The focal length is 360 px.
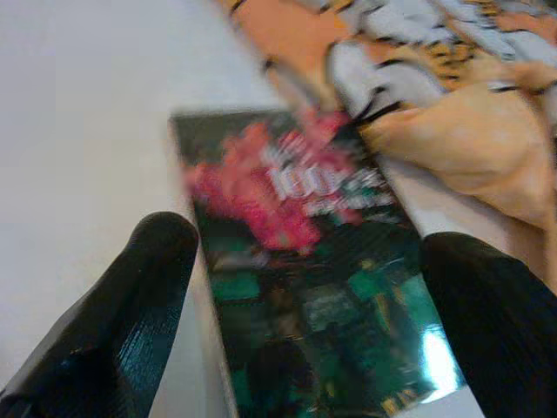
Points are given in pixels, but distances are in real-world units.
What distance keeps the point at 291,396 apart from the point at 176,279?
4.12 inches

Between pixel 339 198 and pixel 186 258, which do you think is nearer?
pixel 186 258

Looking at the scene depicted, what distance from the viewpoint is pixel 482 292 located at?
0.235 feet

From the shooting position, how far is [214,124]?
9.98 inches

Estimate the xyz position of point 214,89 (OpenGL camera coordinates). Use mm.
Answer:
(-54, 98, -287)

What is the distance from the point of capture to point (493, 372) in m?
0.070

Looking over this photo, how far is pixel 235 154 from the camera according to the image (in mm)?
240

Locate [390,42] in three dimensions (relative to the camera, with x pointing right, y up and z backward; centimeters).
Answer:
(11.7, 18.2, -38.1)

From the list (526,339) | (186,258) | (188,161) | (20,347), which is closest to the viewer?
(526,339)

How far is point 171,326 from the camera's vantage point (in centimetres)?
8.5

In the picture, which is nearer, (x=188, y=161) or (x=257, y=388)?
(x=257, y=388)

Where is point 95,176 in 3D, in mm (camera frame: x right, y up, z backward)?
(-110, 21, -211)

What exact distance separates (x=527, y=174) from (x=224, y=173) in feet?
0.687

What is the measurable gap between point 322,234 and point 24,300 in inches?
6.09

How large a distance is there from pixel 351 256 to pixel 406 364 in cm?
6.4

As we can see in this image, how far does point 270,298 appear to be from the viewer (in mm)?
186

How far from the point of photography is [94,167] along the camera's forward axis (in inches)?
8.45

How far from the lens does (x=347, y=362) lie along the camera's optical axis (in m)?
0.175

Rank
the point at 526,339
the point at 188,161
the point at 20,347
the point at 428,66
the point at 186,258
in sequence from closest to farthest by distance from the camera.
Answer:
the point at 526,339 → the point at 186,258 → the point at 20,347 → the point at 188,161 → the point at 428,66

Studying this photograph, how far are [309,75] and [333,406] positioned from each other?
0.821ft

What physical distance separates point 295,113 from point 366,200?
9.1 cm

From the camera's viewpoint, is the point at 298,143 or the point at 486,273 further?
the point at 298,143

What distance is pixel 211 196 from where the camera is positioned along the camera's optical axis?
0.214 m
